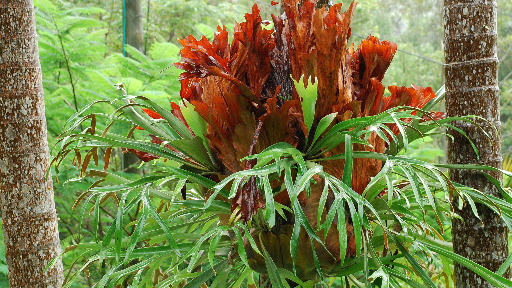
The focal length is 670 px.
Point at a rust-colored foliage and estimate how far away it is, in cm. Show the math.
Position in the image: (269, 88)
Endpoints: (145, 109), (431, 88)
Apparent size = √((431 − 145)² + (109 − 88)²) = 287 px
Real size ≈ 80.0 cm
Distance from the camera = focal length × real size ÷ apparent size = 670 × 80.0 ÷ 287 = 186.8 cm
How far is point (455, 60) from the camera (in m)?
2.158
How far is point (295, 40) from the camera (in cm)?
186.5
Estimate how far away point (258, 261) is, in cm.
191.5
